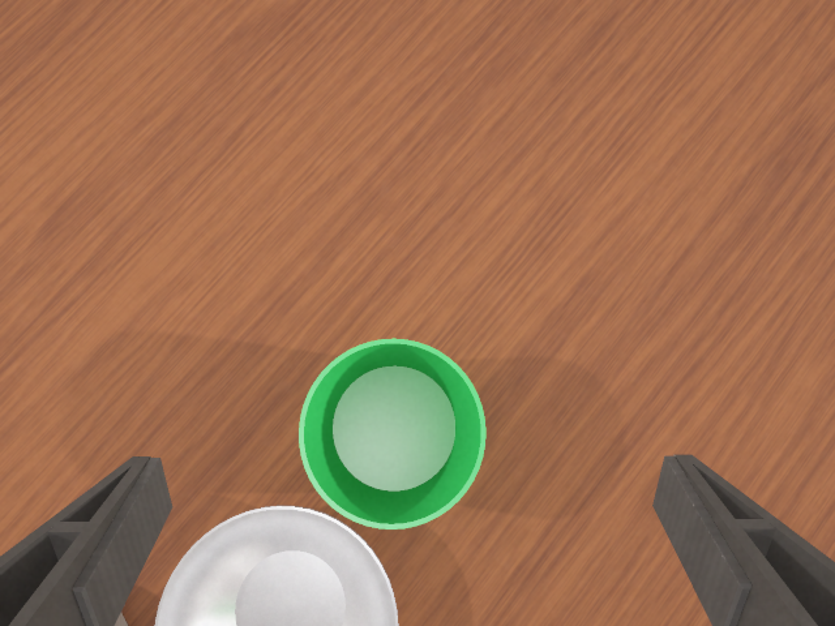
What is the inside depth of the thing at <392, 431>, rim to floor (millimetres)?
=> 58mm
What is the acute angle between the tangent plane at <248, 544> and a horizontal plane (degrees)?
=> 37°
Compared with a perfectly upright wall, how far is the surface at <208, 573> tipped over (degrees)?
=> 46°
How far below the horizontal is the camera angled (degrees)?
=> 80°
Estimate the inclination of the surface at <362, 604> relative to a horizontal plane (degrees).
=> 36°
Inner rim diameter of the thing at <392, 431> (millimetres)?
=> 63mm
